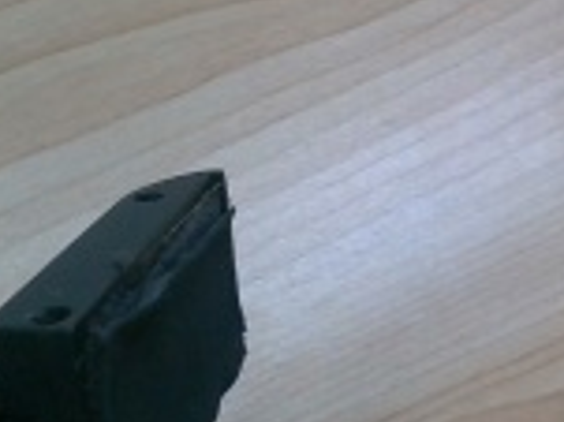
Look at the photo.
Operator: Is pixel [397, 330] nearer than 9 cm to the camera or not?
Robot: No
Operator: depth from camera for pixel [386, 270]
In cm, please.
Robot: 16.9 cm
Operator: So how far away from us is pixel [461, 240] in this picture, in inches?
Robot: 6.9 in
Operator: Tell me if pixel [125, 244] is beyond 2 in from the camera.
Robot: Yes
